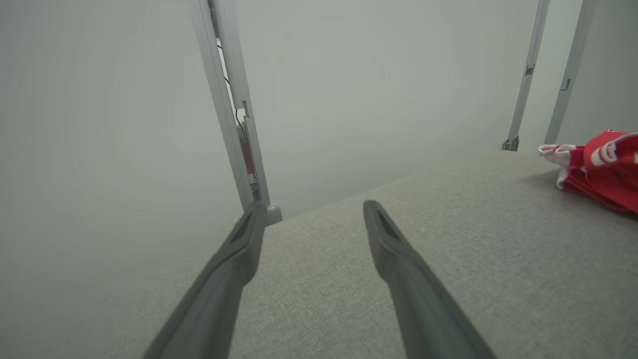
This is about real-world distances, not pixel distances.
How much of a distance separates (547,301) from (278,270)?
23.5cm

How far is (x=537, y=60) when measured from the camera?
0.81 meters

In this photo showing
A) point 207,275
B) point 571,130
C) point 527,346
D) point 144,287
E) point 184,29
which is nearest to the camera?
point 207,275

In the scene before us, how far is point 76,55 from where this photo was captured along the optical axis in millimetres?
361

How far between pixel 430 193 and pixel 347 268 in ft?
0.67

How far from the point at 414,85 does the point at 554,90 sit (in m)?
0.71

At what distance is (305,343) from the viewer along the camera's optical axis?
17.9cm

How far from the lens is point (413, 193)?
37.5cm

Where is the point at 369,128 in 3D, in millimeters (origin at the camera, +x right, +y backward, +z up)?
(136, -669, 169)

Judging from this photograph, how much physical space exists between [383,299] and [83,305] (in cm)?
30.7

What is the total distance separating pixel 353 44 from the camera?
0.56m

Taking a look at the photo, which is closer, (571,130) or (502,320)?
(502,320)

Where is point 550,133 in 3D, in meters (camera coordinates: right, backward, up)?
(0.962, -0.978, 0.233)

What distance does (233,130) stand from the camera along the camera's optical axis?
520 millimetres

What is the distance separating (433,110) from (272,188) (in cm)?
53.6

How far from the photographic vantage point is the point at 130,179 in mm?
459

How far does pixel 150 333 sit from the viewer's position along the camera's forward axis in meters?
0.20

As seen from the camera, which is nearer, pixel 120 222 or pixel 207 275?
pixel 207 275

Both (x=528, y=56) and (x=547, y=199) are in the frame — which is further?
(x=528, y=56)

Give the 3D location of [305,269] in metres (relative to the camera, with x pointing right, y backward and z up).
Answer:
(-0.015, -0.247, -0.082)

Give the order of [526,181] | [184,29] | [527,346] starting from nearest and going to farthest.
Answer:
[527,346] → [526,181] → [184,29]

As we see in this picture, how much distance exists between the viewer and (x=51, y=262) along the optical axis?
44.5 cm

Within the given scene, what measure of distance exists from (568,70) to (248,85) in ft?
3.88
